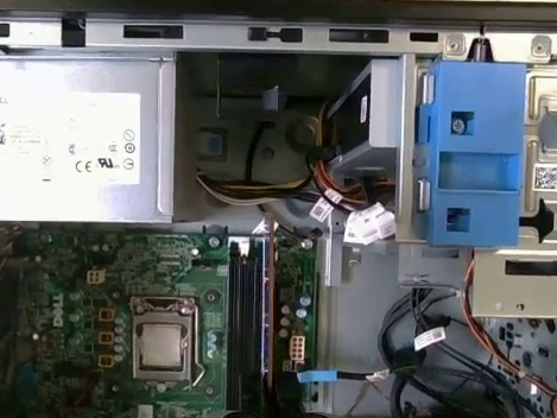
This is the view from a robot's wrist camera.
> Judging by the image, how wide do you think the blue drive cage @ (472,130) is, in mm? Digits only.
45
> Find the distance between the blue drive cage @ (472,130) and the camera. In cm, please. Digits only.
21.0
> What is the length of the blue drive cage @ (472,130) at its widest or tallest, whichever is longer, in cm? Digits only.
8.2
